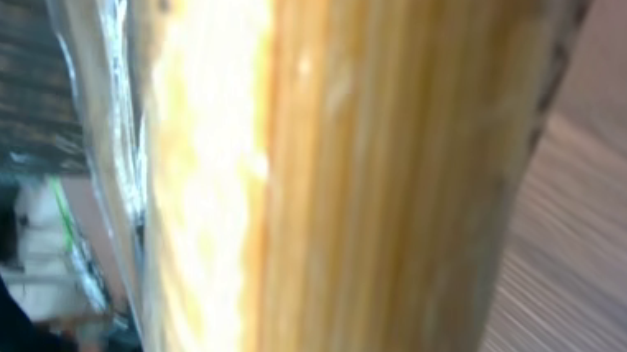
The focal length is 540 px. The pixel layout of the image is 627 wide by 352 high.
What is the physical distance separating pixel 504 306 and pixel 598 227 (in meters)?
0.069

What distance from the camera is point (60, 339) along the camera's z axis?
1.493 feet

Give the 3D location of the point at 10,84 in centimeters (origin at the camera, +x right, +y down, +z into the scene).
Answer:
(-29.3, -8.8, 50.1)

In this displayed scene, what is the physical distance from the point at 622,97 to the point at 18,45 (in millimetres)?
490

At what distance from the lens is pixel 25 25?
48.1 centimetres

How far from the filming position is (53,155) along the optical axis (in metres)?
0.557

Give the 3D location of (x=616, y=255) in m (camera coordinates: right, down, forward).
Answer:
(0.156, 0.041, 0.282)

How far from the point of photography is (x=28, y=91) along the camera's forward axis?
1.681ft

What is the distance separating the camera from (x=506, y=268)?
32.2 centimetres

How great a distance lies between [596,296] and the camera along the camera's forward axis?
285 millimetres

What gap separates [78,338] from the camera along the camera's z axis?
0.467 m

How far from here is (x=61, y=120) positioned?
0.545 m

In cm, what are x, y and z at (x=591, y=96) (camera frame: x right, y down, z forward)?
(15.6, -4.5, 30.6)

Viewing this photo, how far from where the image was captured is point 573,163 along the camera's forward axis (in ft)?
1.003

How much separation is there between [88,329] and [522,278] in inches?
14.58
